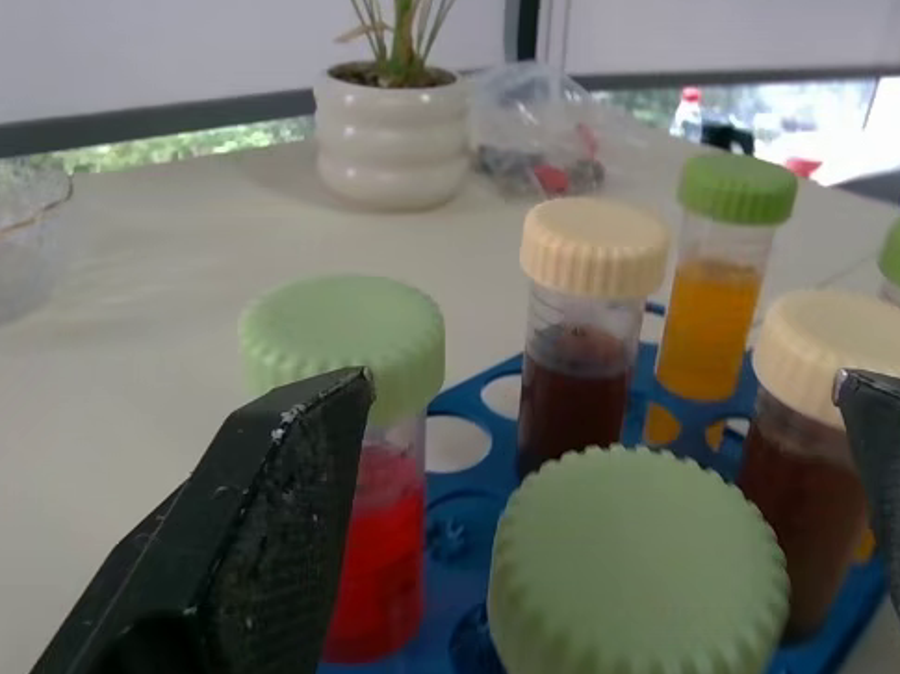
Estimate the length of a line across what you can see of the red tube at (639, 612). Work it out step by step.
Physical size ≈ 3.8 cm
Endpoints: (488, 612), (787, 612)
Size in the image = 787 - 488 = 299 px
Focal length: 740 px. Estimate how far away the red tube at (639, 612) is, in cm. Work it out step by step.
Depth = focal length * physical size / size in the image = 740 * 3.8 / 299 = 9.4 cm
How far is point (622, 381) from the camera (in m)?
0.189
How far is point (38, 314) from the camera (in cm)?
35.7
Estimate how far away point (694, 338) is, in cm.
24.0
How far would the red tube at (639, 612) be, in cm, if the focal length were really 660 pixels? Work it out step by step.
Depth = focal length * physical size / size in the image = 660 * 3.8 / 299 = 8.4 cm
